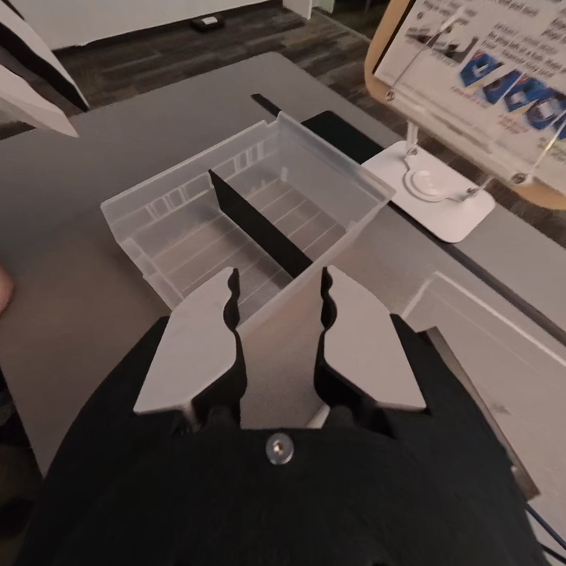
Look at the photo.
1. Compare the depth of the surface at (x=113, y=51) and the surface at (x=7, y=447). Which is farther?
the surface at (x=113, y=51)
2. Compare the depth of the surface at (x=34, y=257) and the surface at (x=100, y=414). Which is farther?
the surface at (x=34, y=257)
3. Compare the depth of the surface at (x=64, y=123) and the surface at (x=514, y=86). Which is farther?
the surface at (x=514, y=86)
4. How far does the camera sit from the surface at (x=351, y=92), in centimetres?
191.4 cm
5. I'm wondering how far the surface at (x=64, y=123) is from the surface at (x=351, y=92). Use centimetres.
234.0 cm
